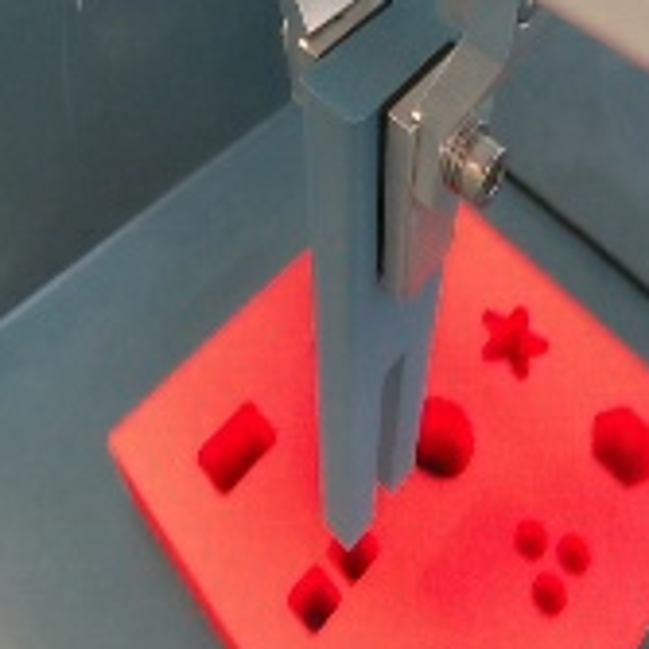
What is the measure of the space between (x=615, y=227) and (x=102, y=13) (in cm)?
35.2

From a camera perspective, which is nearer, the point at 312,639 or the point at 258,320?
the point at 312,639

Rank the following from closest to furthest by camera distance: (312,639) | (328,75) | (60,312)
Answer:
(328,75) → (312,639) → (60,312)

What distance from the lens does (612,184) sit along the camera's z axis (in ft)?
1.346

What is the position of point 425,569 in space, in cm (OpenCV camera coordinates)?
(4.5, 8.3, 26.8)

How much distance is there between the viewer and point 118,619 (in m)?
0.308

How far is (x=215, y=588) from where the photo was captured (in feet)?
0.871

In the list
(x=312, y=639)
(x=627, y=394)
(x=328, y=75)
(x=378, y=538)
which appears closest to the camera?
(x=328, y=75)

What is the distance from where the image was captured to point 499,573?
266mm

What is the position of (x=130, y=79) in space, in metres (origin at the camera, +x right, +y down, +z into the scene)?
(-0.128, -0.121, 0.408)

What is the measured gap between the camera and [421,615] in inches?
10.15

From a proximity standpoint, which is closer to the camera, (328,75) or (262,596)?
(328,75)

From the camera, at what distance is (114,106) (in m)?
0.407

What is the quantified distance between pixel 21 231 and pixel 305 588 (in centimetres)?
25.6

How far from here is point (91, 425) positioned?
36.2 cm

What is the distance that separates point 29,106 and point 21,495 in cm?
17.3

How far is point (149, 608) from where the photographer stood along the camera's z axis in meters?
0.311

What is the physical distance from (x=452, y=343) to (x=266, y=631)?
14.8cm

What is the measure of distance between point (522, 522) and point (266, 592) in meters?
0.121

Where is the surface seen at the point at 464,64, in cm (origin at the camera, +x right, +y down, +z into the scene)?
(2.6, -3.6, 11.2)

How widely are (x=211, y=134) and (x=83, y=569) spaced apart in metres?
0.252

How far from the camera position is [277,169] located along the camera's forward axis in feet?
1.524
